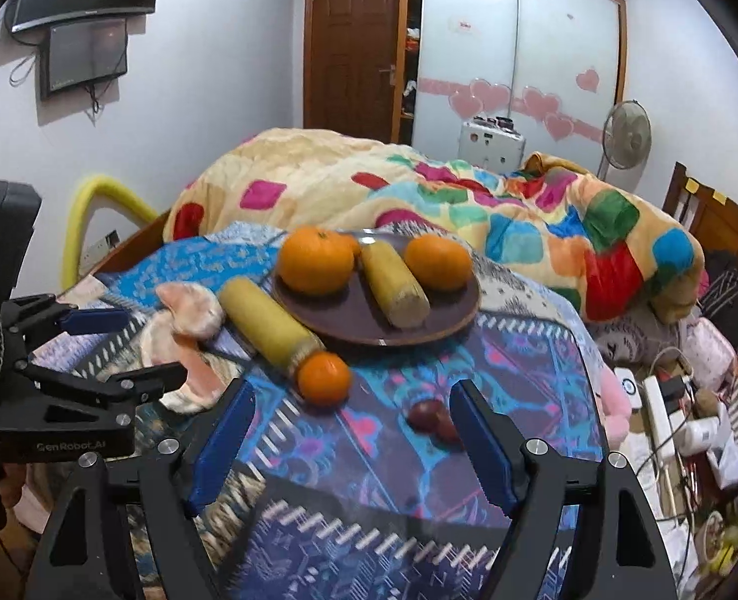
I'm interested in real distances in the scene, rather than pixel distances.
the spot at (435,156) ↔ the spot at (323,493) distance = 208cm
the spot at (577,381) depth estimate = 21cm
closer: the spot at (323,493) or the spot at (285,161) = The spot at (323,493)
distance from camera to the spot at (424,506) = 14cm
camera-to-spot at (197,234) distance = 63cm
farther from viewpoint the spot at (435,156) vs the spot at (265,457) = The spot at (435,156)
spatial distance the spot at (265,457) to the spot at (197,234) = 63cm
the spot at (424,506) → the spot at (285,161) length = 73cm
